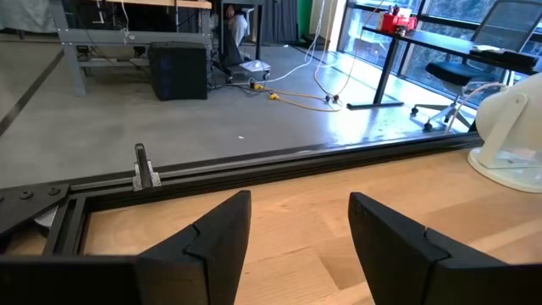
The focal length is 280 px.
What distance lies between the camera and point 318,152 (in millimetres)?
364

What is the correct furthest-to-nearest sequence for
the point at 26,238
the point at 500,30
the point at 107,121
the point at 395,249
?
1. the point at 500,30
2. the point at 107,121
3. the point at 26,238
4. the point at 395,249

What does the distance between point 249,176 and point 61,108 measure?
2638 millimetres

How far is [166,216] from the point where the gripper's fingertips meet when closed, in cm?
19.9

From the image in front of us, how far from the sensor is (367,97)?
332.8 centimetres

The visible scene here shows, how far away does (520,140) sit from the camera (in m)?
0.36

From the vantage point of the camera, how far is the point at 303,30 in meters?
5.45

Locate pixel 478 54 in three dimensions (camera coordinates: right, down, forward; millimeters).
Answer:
(1357, -665, 1790)

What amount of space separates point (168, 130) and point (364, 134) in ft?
5.58

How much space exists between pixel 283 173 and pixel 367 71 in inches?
173.30

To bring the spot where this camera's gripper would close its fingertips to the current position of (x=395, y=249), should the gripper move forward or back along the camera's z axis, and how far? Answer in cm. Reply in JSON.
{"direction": "back", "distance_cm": 3.8}

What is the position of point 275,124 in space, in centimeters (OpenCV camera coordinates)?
(2.0, -28.0, 246.1)

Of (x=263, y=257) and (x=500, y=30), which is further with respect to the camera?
(x=500, y=30)

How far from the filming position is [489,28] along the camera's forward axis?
8.497 feet

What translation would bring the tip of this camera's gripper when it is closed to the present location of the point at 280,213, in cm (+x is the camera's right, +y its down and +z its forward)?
(-0.2, 4.1, 17.8)

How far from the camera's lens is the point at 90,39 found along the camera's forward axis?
7.534 feet

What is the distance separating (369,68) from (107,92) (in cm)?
372.6

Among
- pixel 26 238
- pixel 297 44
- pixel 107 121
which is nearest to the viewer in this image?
pixel 26 238

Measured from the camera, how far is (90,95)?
8.341 ft

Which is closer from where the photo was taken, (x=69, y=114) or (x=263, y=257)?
(x=263, y=257)

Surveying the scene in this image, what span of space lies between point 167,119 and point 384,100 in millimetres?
2504

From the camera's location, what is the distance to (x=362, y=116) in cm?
285.2

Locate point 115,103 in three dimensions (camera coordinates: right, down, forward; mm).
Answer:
(-1419, -464, 2447)

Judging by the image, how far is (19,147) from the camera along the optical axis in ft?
5.75

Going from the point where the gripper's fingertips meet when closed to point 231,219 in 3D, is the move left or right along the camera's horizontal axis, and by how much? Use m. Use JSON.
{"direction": "left", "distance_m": 0.022}

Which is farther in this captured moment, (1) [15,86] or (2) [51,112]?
(1) [15,86]
